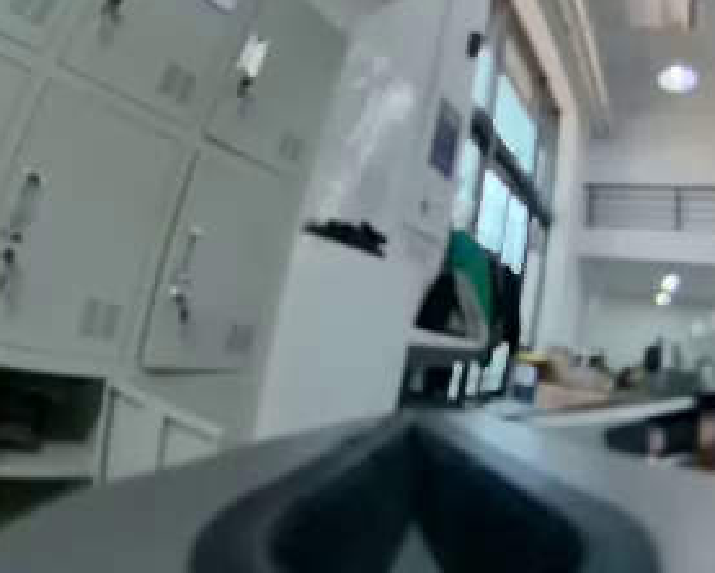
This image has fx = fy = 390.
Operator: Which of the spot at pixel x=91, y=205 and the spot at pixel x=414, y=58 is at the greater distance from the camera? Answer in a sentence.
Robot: Between the spot at pixel x=91, y=205 and the spot at pixel x=414, y=58, the one lying at greater depth is the spot at pixel x=414, y=58.
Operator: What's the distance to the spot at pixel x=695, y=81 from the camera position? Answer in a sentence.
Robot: Measured from the camera, the spot at pixel x=695, y=81 is 3.89 m away.
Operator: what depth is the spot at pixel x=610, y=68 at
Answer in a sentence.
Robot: Judging by eye, the spot at pixel x=610, y=68 is 4.44 m from the camera.
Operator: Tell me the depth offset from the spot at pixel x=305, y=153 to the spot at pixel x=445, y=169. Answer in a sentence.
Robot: Behind the spot at pixel x=305, y=153, at a greater camera distance, sits the spot at pixel x=445, y=169, by 1.30 m.
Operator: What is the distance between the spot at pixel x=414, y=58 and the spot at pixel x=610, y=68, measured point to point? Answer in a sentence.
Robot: The distance separating the spot at pixel x=414, y=58 and the spot at pixel x=610, y=68 is roughly 4.74 m.
